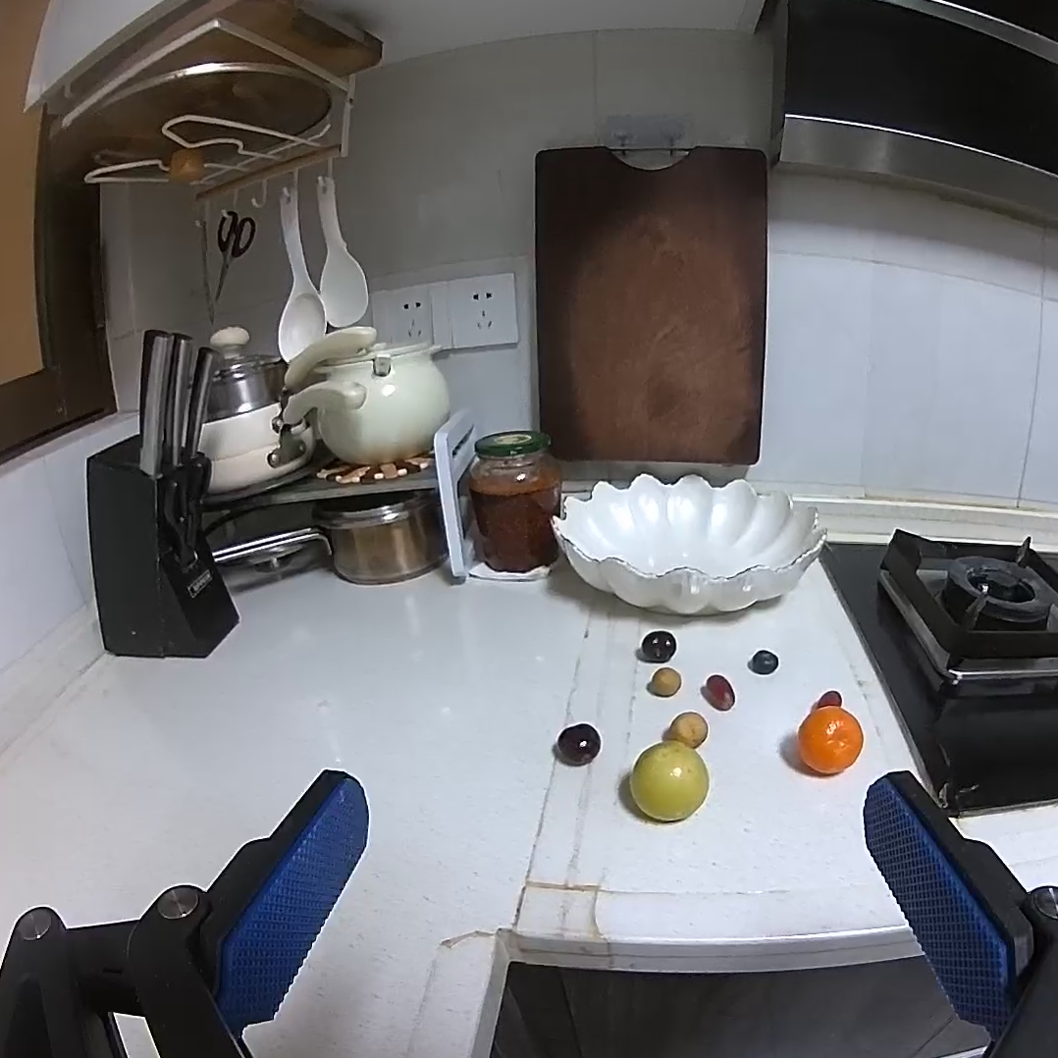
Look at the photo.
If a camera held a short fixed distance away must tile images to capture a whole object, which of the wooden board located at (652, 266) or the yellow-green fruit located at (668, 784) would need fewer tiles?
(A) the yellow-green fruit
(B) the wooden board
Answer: A
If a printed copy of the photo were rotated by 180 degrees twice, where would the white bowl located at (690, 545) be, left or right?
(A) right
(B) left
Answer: A
